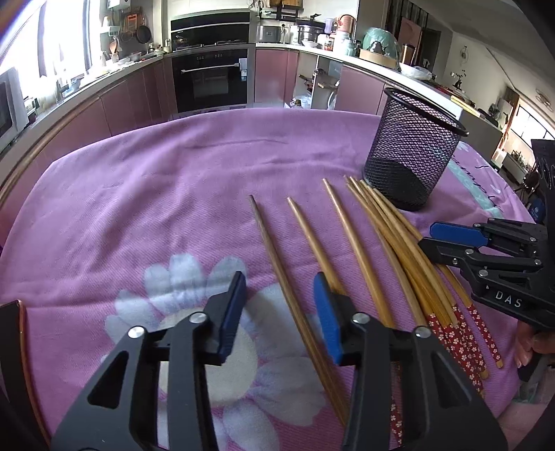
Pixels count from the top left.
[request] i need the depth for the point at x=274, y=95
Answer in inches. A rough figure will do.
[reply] Roughly 79 in
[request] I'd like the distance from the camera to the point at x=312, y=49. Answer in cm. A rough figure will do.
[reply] Roughly 119 cm
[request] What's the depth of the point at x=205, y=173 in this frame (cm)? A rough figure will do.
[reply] Roughly 19 cm
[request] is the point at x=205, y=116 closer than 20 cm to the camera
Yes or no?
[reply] No
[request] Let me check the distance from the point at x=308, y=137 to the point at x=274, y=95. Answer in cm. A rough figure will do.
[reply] Roughly 218 cm
